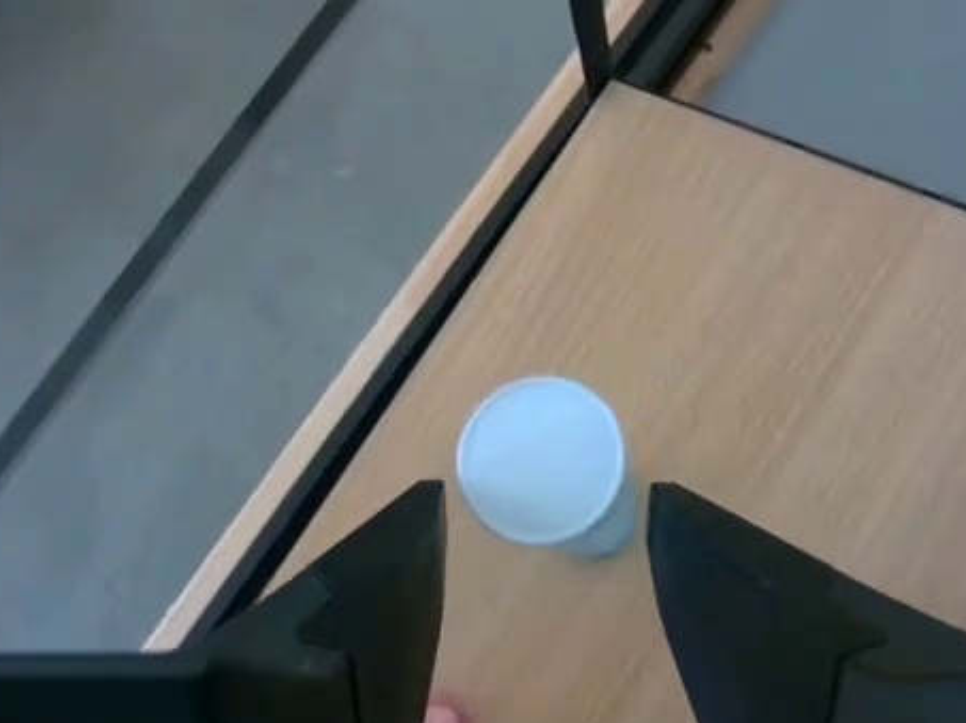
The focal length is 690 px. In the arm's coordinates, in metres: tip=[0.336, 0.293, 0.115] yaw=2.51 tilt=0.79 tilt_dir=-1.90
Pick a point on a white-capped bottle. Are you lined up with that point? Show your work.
White-capped bottle: at (542, 463)
Spot straight below the gripper: (549, 510)
Offset right in the image ≈ 0.001 m
Offset up in the image ≈ 0.006 m
Image right, in the arm's axes = (cos(yaw), sin(yaw)) = (cos(2.51), sin(2.51)) = (-0.807, 0.590)
Image up, in the arm's axes = (-sin(yaw), cos(yaw)) = (-0.590, -0.807)
Move = offset right × image right + offset up × image up = 0.001 × (-0.807, 0.590) + 0.006 × (-0.590, -0.807) = (-0.004, -0.004) m
New position = tip + move = (0.336, 0.293) + (-0.004, -0.004) = (0.332, 0.289) m
Distance to move = √((-0.004)² + (-0.004)²) = 0.006 m
Lined up (within 0.02 m)? 0.006 < 0.02, so yes
